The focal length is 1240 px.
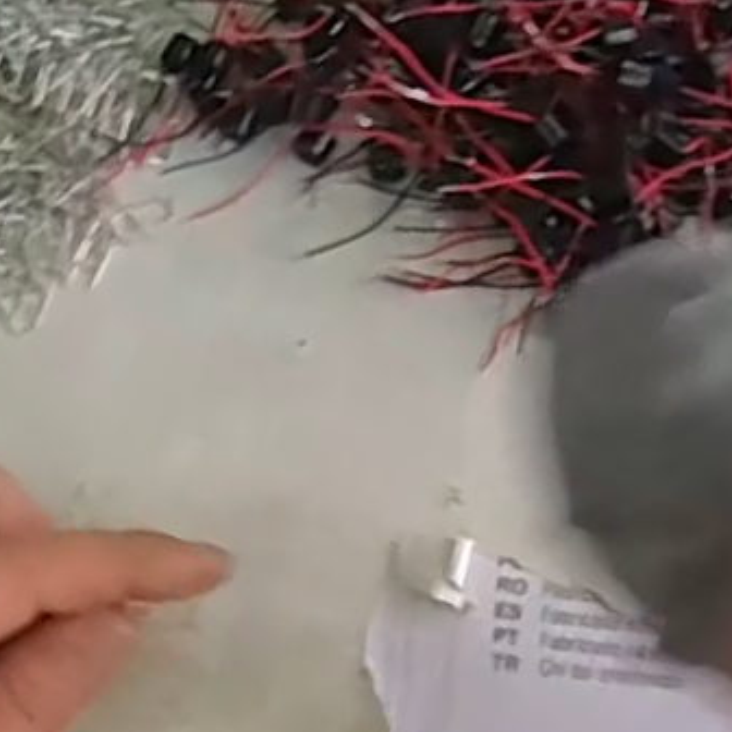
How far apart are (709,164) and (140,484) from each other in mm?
198

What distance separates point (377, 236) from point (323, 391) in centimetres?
5.3

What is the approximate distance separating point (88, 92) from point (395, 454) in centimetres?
15.5

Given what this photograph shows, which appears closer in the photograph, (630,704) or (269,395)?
(630,704)

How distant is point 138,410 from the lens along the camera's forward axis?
0.375 m

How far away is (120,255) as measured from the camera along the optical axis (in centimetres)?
39.0

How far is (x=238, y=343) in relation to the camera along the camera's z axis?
1.255 ft

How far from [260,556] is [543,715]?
9.0cm

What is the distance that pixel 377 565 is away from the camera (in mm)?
356

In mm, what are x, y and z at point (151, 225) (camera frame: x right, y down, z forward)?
(-68, -45, 393)

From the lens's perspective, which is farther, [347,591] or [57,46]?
[57,46]

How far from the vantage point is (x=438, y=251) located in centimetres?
38.7

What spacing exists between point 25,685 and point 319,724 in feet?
0.293

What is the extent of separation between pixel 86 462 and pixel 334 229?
0.105 metres

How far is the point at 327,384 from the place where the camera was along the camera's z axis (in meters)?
0.377

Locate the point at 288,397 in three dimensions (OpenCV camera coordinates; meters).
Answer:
(-0.023, 0.009, 0.376)

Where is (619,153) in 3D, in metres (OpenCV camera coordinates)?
(0.077, -0.064, 0.373)

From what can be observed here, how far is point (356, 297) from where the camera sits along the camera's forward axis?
386 mm

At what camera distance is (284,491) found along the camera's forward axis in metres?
0.366

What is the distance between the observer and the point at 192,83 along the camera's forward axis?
405 mm
